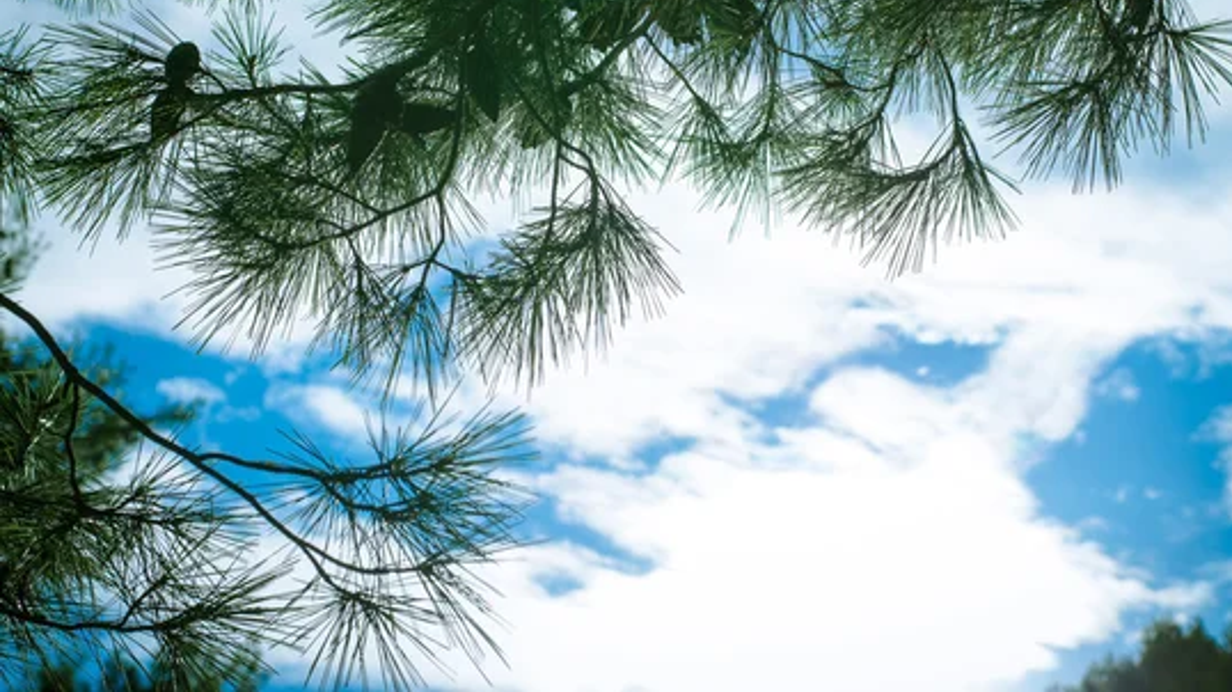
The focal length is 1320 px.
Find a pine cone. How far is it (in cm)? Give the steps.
Location: (374, 115)
Edges: (351, 170), (390, 67)
Size in the image = sqrt((390 - 351)^2 + (170 - 67)^2) = 110 px
True size: about 8.0 cm
Distance = focal length * true size / size in the image = 1320 * 8.0 / 110 = 96.0 cm
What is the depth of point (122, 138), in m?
1.10
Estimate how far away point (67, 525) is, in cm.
93.5
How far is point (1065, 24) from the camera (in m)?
1.22
